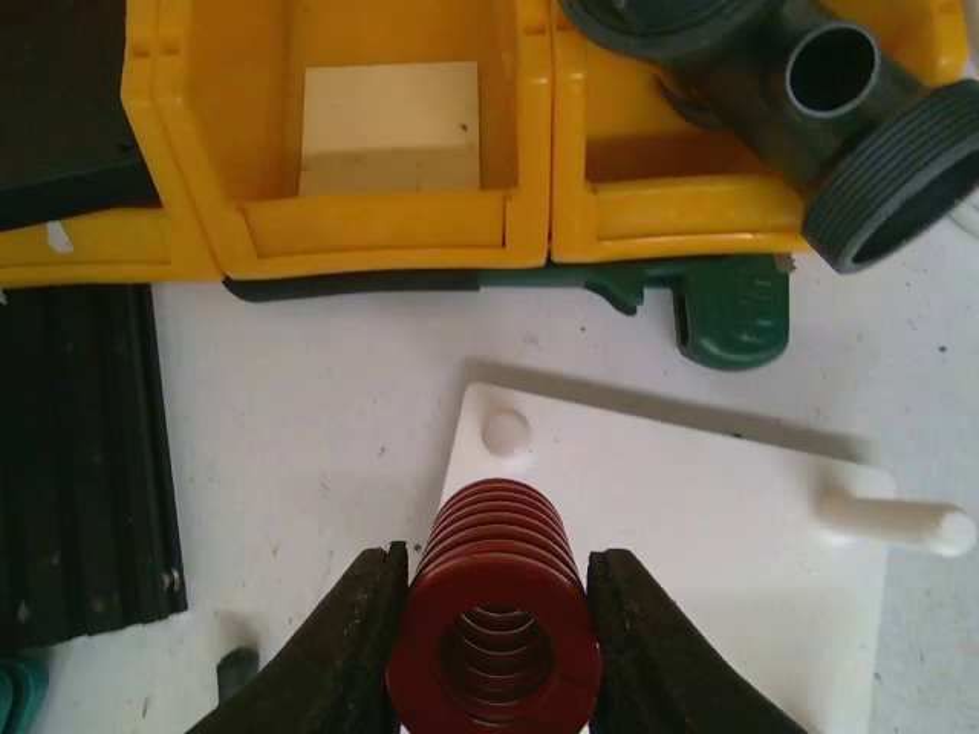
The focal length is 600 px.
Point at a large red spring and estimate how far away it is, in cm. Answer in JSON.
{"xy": [494, 653], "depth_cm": 9.0}
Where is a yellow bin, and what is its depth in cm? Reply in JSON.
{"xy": [650, 184], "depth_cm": 20.2}
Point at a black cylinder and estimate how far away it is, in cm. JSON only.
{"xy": [875, 149], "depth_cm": 15.2}
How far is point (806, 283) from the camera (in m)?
0.24
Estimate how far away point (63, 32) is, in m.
0.20
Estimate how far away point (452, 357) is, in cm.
23.9
